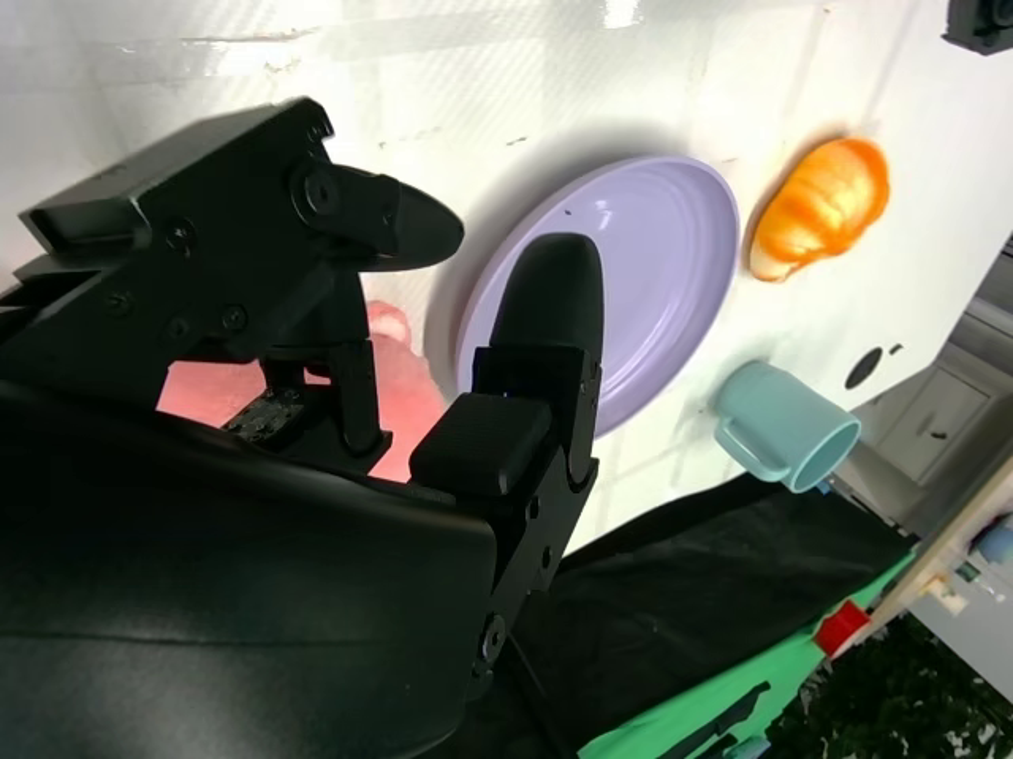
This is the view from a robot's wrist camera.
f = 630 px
is the mug at (782,430) over 2.4 inches wide Answer: Yep
distance camera the mug at (782,430) Answer: 19.4 inches from the camera.
